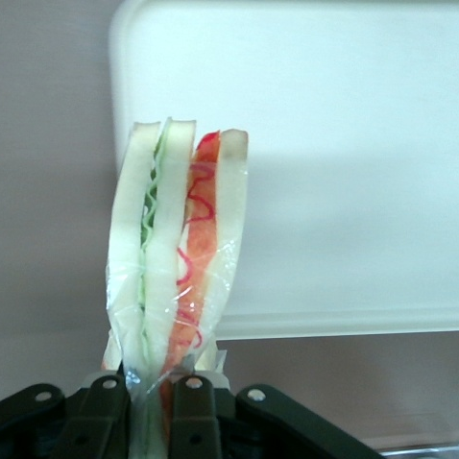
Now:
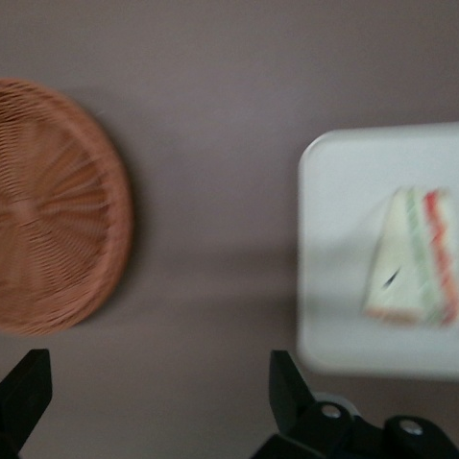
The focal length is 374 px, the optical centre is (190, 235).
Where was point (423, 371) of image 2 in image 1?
[286, 335]
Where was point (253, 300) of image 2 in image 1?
[68, 258]
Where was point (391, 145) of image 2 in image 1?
[255, 26]
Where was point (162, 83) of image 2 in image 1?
out of view
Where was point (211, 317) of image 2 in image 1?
[9, 285]
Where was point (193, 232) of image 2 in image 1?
out of view
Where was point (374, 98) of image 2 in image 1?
out of view
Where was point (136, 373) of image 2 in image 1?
out of view
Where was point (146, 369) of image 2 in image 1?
out of view
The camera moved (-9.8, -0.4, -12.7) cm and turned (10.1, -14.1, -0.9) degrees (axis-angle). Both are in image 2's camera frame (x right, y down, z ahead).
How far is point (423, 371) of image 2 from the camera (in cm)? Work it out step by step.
In image 1: (286, 335)
Lens distortion: small
With the camera's turn undone = (286, 335) rotated by (-10.1, 14.1, 0.9) degrees = (402, 428)
Shift in y = 428 - 371 = 57 px
Pixels from centre = 428 - 235 = 193 px
Depth = (focal length · move down - pixels from centre · move ahead) / shift = (374 · (-0.4) - 193 · (-12.7)) / 57 = (-149.6 - (-2451.1)) / 57 = 2301.5 / 57 = 40.4 cm
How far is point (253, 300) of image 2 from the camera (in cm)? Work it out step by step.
In image 1: (68, 258)
Lens distortion: small
With the camera's turn undone = (68, 258) rotated by (-10.1, 14.1, 0.9) degrees = (162, 322)
Shift in x = 162 - 253 = -91 px
Pixels from centre = 162 - 190 = -28 px
Depth = (focal length · move right - pixels from centre · move ahead) / shift = (374 · (-9.8) - (-28) · (-12.7)) / (-91) = (-3665.2 - 355.6) / (-91) = -4020.8 / (-91) = 44.2 cm
